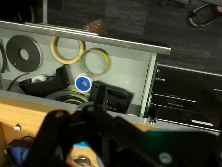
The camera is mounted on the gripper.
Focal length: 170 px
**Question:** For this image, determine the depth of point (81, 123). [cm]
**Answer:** 11.2 cm

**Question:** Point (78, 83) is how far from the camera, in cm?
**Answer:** 59.4 cm

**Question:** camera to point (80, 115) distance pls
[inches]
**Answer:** 4.5 in

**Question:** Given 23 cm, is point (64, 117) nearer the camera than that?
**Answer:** yep

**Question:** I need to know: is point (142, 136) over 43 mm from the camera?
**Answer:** yep

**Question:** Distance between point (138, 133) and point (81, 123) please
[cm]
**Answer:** 4.3 cm

